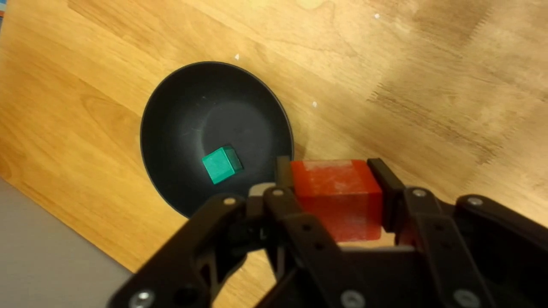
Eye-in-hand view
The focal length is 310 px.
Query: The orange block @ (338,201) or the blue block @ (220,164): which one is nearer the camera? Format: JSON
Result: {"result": "orange block"}
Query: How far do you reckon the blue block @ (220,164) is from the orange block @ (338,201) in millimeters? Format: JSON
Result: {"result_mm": 243}
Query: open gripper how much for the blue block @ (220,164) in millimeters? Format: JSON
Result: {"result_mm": 40}
